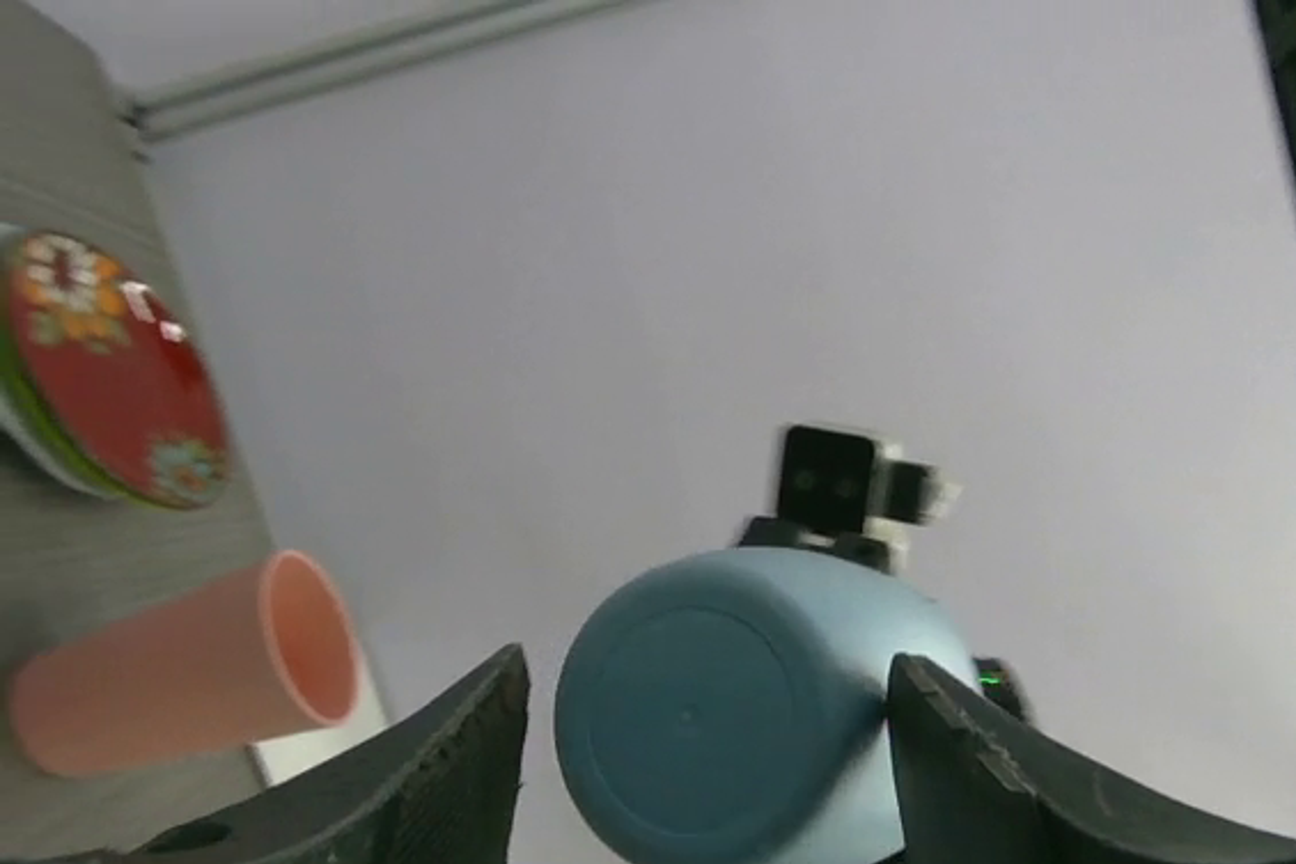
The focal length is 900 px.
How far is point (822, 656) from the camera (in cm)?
13.9
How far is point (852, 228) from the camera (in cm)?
78.0
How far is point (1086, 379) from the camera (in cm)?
80.1
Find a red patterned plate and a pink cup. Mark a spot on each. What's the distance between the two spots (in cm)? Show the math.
Red patterned plate: at (115, 367), depth ≈ 49.5 cm
Pink cup: at (241, 663), depth ≈ 38.3 cm
Gap across the image ≈ 20.1 cm
Depth gap = 49.5 − 38.3 = 11.2 cm
Distance = √(gap across the image² + depth gap²) = √(20.1² + 11.2²) = 23.0 cm
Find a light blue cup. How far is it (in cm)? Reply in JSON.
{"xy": [721, 723], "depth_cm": 13.9}
